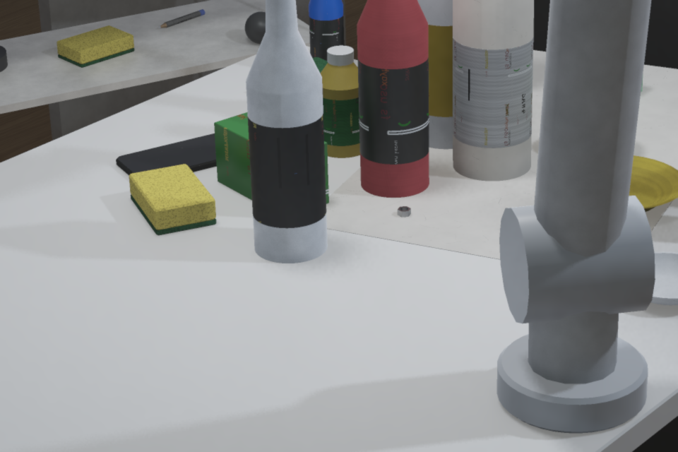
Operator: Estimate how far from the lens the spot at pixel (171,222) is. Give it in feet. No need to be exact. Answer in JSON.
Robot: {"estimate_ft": 7}
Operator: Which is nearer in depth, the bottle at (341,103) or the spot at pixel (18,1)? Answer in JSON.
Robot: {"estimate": "bottle at (341,103)"}
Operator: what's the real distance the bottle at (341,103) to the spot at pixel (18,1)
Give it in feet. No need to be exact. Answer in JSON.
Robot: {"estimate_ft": 10}
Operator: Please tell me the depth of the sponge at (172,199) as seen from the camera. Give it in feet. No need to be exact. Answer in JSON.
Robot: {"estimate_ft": 7}
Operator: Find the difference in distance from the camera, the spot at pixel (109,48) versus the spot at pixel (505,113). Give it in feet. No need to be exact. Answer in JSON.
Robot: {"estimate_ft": 4}
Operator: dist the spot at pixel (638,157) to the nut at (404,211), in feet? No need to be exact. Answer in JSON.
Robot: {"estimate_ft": 1}
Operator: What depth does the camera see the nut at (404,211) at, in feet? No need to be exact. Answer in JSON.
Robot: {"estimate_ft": 7}
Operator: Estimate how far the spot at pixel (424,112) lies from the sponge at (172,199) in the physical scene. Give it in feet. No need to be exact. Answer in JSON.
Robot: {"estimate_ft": 1}
